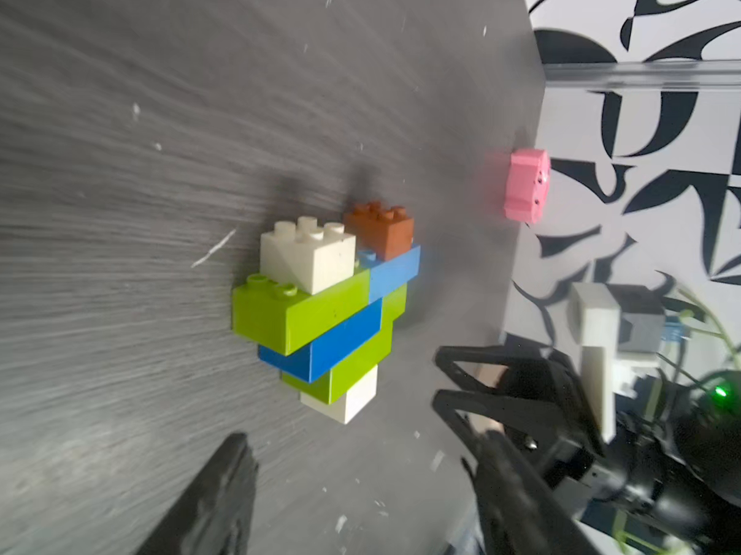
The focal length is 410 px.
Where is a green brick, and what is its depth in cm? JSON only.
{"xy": [279, 316], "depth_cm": 16.1}
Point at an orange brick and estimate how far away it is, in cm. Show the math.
Position in the image: (381, 229)
Edges: (363, 205), (403, 252)
Size in pixels = √((403 − 363)² + (252 − 205)²) = 62 px
Real size ≈ 3.4 cm
Distance = focal length × real size / size in pixels = 410 × 3.4 / 62 = 22.5 cm
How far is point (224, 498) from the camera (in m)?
0.08
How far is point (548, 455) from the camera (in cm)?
25.3
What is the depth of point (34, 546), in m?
0.12
